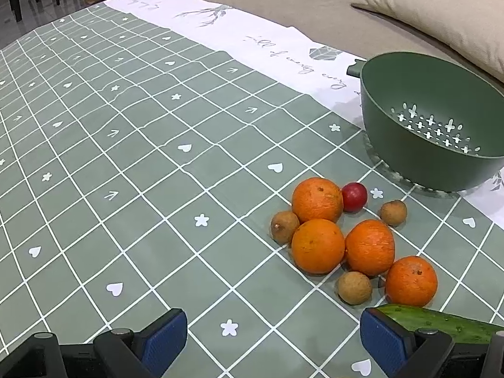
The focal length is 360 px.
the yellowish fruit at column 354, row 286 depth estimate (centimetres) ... 26.7
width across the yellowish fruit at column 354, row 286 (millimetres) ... 28
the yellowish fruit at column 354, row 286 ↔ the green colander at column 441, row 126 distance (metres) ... 0.287
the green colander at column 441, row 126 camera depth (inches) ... 16.5
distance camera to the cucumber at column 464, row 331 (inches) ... 9.0
